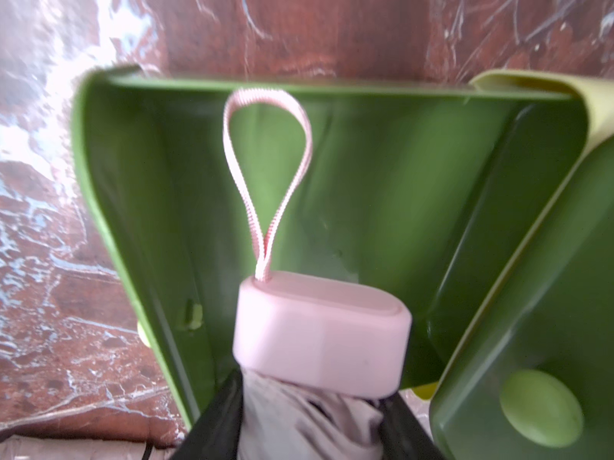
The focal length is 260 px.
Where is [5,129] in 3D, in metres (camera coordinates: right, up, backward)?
(-0.117, 0.037, -0.100)

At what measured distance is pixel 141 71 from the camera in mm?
102

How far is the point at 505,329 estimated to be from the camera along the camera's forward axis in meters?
0.118

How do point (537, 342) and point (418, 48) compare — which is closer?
point (537, 342)

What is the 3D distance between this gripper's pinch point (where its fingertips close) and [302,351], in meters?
0.032

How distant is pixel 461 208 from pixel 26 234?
0.243 m

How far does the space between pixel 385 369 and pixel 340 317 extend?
19 mm

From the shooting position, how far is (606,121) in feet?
0.288

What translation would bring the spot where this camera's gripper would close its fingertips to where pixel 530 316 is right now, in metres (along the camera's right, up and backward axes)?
(0.093, 0.018, -0.013)

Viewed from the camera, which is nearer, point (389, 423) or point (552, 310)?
point (389, 423)

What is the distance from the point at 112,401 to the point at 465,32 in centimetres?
32.1

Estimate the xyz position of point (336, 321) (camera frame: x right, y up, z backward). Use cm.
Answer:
(0.8, -2.3, -6.9)

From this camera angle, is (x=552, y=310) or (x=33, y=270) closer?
(x=552, y=310)

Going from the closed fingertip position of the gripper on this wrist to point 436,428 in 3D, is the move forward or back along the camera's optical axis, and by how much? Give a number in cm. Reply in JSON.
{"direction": "forward", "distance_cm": 7.4}

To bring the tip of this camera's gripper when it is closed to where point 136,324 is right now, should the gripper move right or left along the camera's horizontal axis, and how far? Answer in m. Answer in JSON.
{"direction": "left", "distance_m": 0.110}

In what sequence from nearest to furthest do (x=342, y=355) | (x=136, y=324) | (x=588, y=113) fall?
(x=342, y=355)
(x=588, y=113)
(x=136, y=324)

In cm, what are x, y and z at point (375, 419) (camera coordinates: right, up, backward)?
(1.9, -4.9, -7.2)

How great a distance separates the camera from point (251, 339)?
72mm

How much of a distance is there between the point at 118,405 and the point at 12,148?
19.0 centimetres

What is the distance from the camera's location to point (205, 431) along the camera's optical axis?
0.213 ft

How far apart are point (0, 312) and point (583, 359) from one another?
0.266 meters

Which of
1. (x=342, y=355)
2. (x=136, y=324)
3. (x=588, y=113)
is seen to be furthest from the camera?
(x=136, y=324)

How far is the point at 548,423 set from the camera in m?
0.094

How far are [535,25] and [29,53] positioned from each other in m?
0.228

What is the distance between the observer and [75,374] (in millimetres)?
173

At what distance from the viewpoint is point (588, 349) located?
90mm

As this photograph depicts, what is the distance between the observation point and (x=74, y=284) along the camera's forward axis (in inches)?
5.50
